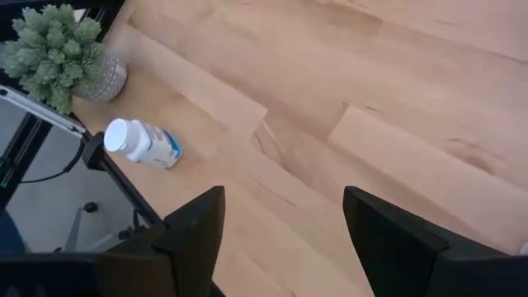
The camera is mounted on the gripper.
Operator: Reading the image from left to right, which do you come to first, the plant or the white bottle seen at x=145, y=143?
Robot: The plant.
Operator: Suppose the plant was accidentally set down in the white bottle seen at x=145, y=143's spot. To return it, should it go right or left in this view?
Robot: Left.
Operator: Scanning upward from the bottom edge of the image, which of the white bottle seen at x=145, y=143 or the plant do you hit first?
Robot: The white bottle.
